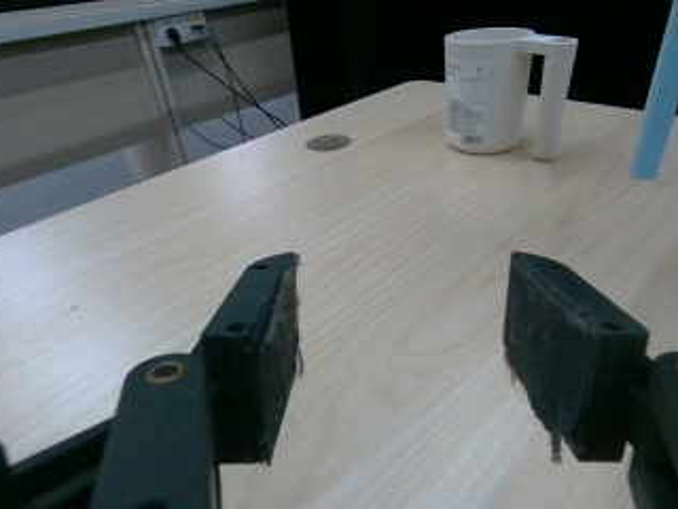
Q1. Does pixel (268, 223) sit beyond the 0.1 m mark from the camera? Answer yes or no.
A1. Yes

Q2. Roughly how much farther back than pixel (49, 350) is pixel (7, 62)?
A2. 0.877 m

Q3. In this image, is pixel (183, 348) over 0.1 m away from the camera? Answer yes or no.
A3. Yes

